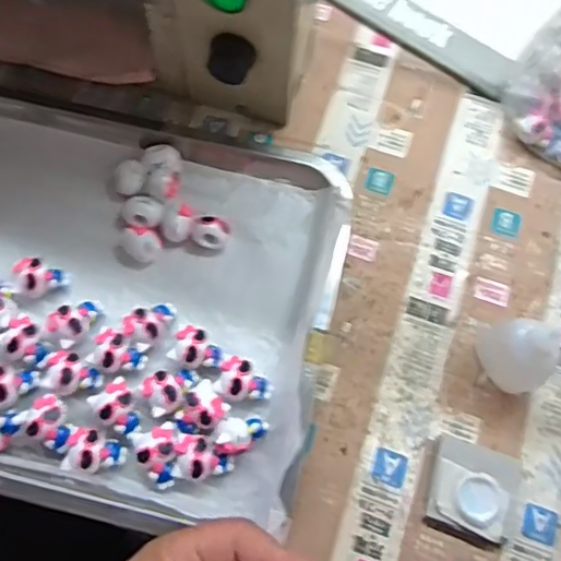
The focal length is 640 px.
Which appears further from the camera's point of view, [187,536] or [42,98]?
[42,98]

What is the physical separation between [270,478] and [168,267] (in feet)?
0.498

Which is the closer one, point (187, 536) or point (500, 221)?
point (187, 536)

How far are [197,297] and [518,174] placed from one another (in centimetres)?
25.7

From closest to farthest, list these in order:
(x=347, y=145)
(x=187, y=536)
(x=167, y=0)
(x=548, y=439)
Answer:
(x=187, y=536) → (x=167, y=0) → (x=548, y=439) → (x=347, y=145)

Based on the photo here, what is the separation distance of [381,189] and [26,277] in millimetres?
253

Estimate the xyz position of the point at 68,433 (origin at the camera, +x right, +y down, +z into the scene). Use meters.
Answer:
(-0.128, 0.090, 0.395)

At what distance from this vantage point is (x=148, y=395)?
398 mm

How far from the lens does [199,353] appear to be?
404 mm

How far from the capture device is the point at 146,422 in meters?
0.401

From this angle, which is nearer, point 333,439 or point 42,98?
point 333,439

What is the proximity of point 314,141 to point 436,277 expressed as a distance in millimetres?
134

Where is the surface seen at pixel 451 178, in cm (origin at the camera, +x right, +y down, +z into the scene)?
(12.7, -7.8, 47.3)

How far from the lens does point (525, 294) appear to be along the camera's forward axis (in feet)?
1.487

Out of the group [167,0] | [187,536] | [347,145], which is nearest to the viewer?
[187,536]

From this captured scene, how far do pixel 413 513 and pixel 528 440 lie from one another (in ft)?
0.293

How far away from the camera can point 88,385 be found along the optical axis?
1.323ft

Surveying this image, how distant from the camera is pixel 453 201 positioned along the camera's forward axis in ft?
1.535

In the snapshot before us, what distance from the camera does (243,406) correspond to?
0.408m

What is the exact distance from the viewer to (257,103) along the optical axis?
458 mm

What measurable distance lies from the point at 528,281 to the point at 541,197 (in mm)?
67

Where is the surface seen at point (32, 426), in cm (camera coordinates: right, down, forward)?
(-14.8, 8.4, 39.1)

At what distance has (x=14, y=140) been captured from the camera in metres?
0.474
